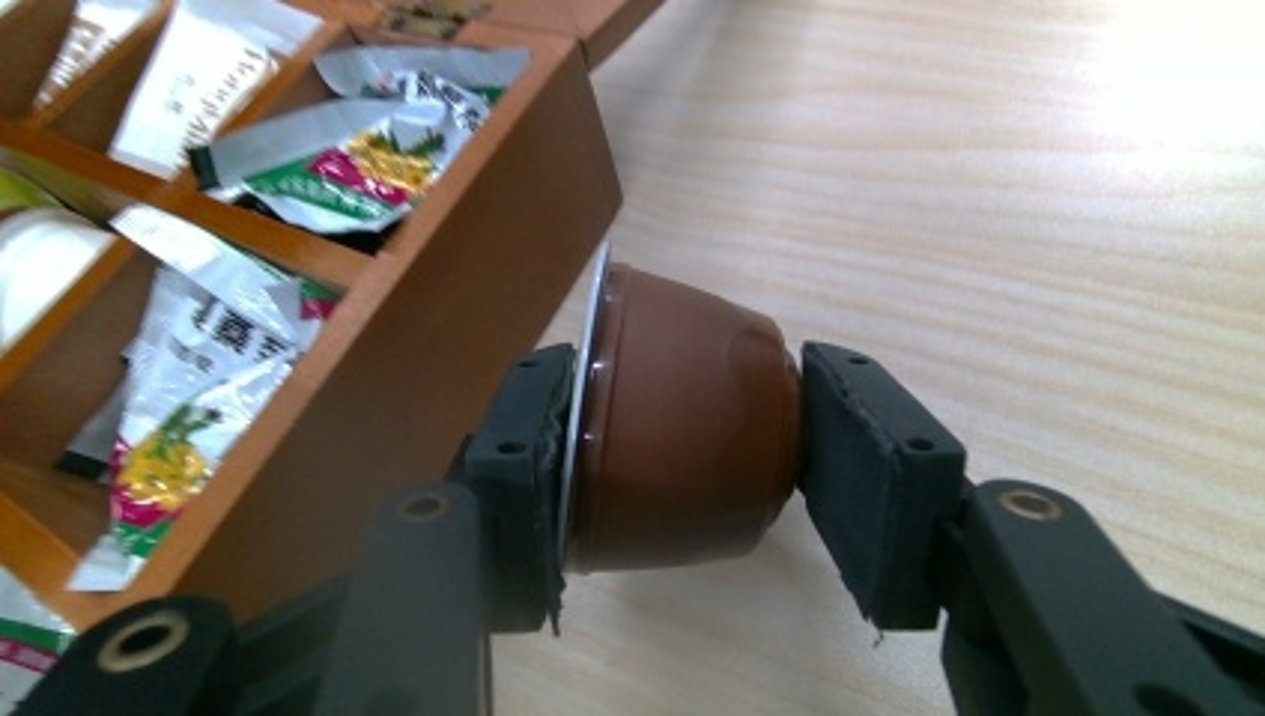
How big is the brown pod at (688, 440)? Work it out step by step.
Physical size ~ 3.9 cm
Edges: (670, 566), (710, 298)
Size in pixels = sqrt((710 - 670)**2 + (566 - 298)**2) = 271 px
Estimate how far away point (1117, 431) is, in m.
0.128
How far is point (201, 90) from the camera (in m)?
0.171
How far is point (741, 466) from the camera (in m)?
0.087
